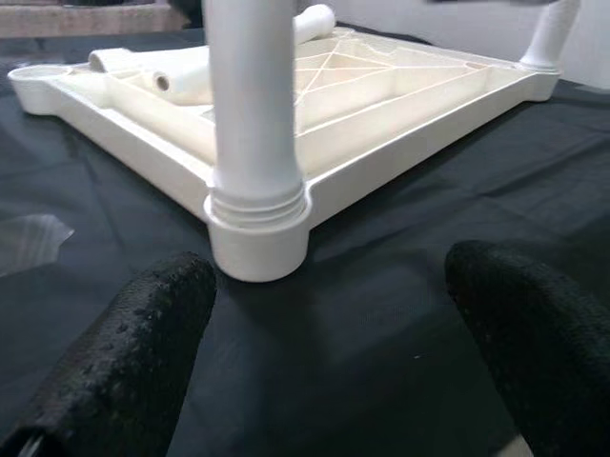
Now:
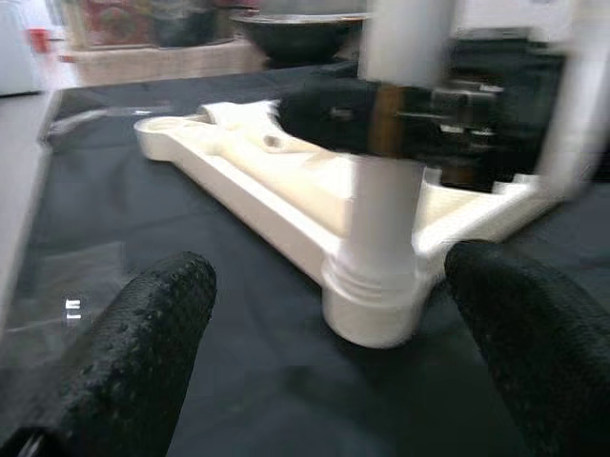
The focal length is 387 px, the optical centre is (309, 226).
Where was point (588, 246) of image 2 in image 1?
[487, 181]
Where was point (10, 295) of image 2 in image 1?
out of view
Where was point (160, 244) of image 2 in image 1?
[29, 195]
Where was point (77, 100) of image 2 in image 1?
out of view
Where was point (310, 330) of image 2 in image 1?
hidden
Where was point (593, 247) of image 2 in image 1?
[491, 182]
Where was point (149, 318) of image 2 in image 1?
on the gripper
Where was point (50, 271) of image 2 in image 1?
out of view
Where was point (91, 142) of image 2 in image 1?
out of view
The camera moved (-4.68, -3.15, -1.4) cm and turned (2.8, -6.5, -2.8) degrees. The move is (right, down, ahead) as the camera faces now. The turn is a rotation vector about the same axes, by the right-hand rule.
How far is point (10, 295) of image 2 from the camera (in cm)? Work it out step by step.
In image 1: out of view, so can't triangulate
Depth ≈ 24.9 cm
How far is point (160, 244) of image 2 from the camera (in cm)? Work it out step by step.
In image 1: (29, 195)
Lens distortion: small
Corrected for the turn = (29, 195) rotated by (-2.8, 6.5, 2.8) degrees = (93, 204)
Disparity in x = 93 - 160 = -67 px
Pixels from centre = 93 - 309 = -216 px
Depth = (focal length × move right - pixels from centre × move ahead) / disparity = (387 × (-4.68) - (-216) × (-1.4)) / (-67) = (-1811.16 - 302.4) / (-67) = -2113.56 / (-67) = 31.5 cm
